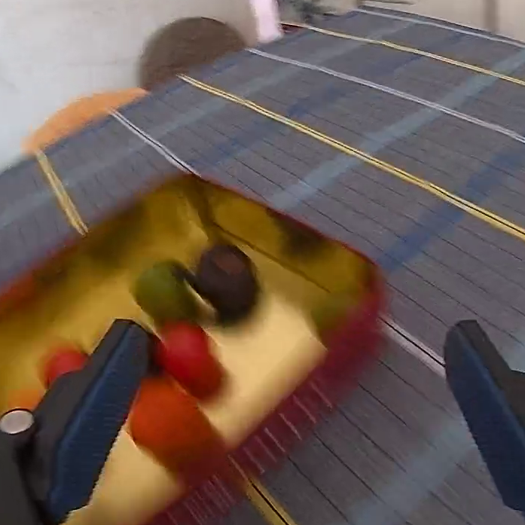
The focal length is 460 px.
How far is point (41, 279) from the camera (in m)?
0.257
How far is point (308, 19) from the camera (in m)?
1.680
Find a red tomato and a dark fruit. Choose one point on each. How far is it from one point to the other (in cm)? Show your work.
Red tomato: at (186, 358), depth ≈ 22.1 cm
Dark fruit: at (224, 280), depth ≈ 25.6 cm
Difference across the image ≈ 3.8 cm
Depth difference = 25.6 - 22.1 = 3.5 cm
Distance = √(difference across the image² + depth difference²) = √(3.8² + 3.5²) = 5.2 cm
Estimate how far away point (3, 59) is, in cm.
134.3
